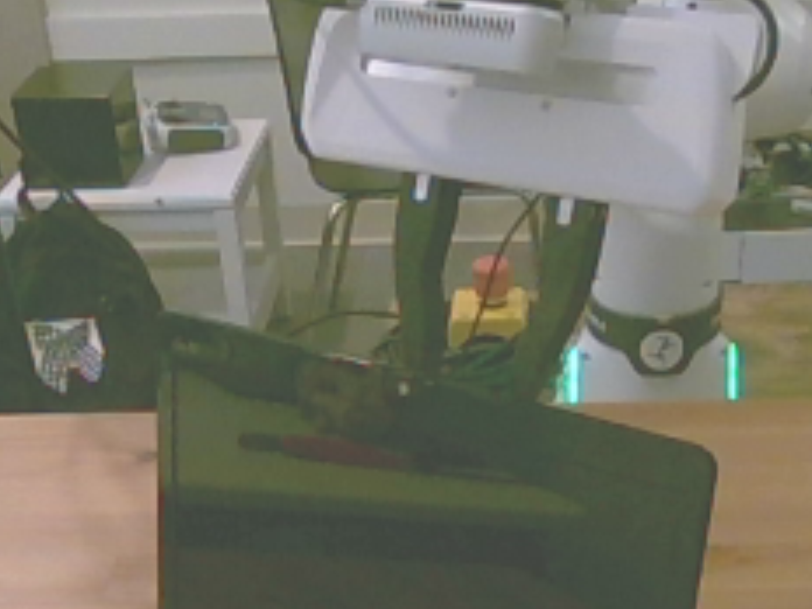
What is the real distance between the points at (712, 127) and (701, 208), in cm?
3.2
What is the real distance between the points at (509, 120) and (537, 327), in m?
0.09
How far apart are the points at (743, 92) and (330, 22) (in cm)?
18.4
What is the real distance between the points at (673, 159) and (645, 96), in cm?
2.9
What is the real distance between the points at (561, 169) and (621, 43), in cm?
5.4
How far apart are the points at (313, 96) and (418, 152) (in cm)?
6.0
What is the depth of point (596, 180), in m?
0.56
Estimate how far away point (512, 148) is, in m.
0.57
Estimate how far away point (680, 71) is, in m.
0.54
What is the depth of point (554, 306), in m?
0.58
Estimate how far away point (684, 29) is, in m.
0.53
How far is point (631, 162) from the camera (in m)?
0.55
